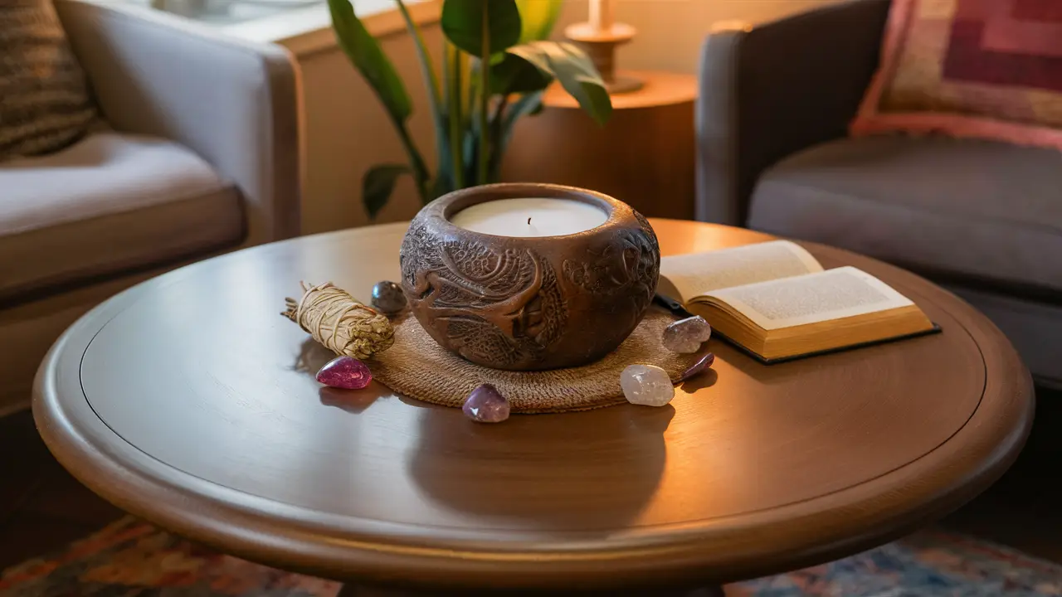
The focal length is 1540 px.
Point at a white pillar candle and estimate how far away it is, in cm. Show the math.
Position in the image: (530, 216)
Endpoints: (450, 218), (607, 215)
Apparent span = √((607 - 450)² + (218 - 215)²) = 157 px
True span ≈ 12.7 cm
Depth = focal length × true span / apparent span = 1540 × 12.7 / 157 = 124.6 cm
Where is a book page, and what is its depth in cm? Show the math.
Position in the image: (811, 298)
Endpoints: (716, 298), (905, 297)
Apparent span = √((905 - 716)² + (298 - 297)²) = 189 px
True span ≈ 16.3 cm
Depth = focal length × true span / apparent span = 1540 × 16.3 / 189 = 132.8 cm
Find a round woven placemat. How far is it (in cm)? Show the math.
Position in the image: (522, 386)
Endpoints: (375, 374), (690, 365)
Apparent span = √((690 - 375)² + (374 - 365)²) = 315 px
True span ≈ 25.0 cm
Depth = focal length × true span / apparent span = 1540 × 25.0 / 315 = 122.2 cm
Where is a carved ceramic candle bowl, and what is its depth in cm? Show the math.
Position in the image: (529, 282)
Endpoints: (401, 279), (655, 283)
Apparent span = √((655 - 401)² + (283 - 279)²) = 254 px
True span ≈ 19.4 cm
Depth = focal length × true span / apparent span = 1540 × 19.4 / 254 = 117.6 cm
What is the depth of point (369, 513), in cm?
103.9
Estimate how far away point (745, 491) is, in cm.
106.2
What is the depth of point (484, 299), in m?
1.17
